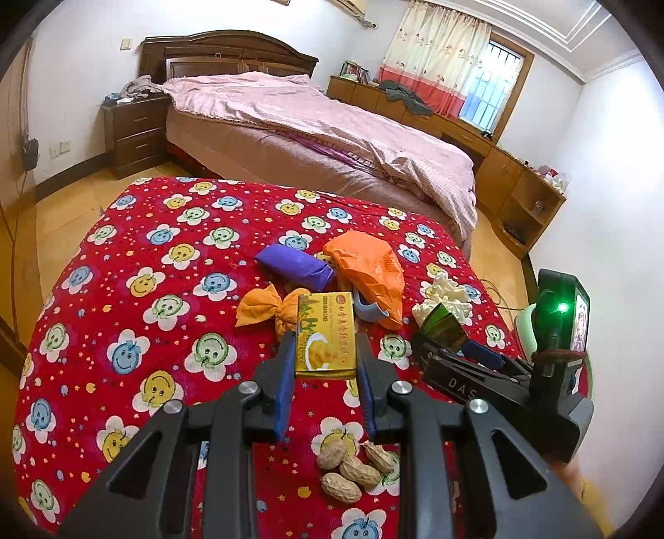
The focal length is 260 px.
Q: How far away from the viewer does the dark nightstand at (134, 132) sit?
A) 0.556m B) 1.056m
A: B
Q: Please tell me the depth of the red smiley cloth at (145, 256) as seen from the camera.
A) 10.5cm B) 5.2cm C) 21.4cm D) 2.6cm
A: C
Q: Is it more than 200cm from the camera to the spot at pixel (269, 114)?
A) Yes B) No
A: B
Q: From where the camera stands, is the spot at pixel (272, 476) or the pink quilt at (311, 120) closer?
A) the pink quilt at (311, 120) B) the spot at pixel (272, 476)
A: B
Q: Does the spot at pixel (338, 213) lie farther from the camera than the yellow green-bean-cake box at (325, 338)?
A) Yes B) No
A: A
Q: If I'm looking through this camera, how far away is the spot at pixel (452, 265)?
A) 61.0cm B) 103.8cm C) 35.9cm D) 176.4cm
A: C
